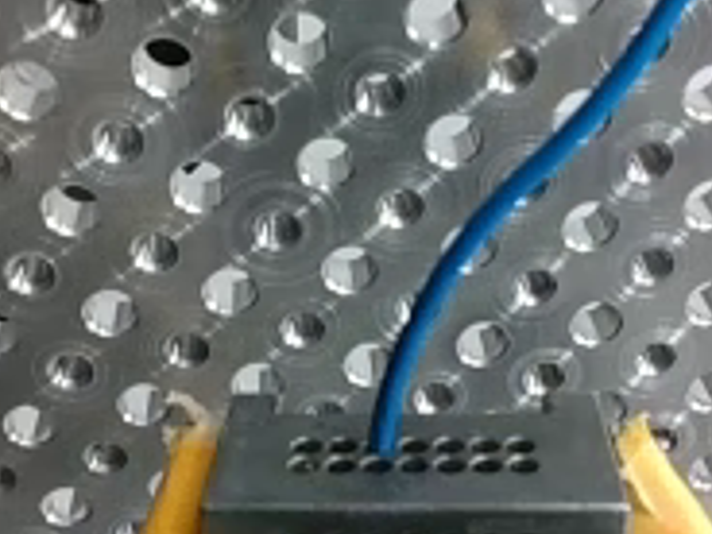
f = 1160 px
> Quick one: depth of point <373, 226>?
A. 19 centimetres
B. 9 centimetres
A. 19 centimetres
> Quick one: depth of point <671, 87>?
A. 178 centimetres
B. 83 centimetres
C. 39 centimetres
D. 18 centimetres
D. 18 centimetres
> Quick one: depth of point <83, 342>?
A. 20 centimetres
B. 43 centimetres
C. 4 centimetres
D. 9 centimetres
A. 20 centimetres
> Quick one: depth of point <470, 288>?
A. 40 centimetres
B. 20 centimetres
B. 20 centimetres
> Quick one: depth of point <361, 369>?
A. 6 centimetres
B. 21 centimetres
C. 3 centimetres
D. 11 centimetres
B. 21 centimetres
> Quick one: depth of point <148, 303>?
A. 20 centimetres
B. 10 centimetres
A. 20 centimetres
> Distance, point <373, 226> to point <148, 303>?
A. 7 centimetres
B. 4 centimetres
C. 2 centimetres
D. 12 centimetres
B. 4 centimetres
